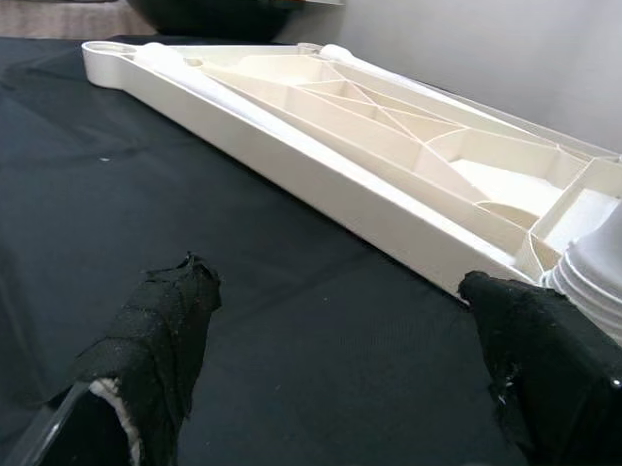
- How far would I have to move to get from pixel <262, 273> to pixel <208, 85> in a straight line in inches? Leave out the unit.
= 8.1
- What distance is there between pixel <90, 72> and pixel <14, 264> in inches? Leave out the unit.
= 10.8
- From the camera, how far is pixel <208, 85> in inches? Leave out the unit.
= 14.0
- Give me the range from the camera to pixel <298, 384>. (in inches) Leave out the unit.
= 6.9
